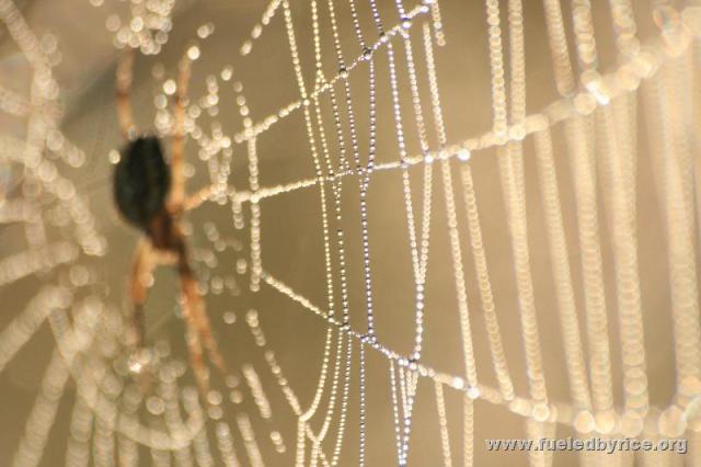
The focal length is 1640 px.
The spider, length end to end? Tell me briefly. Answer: The length of the spider is about 0.022 m.
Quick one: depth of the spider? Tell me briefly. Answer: Relative to the camera, the spider sits at a depth of 0.104 m.
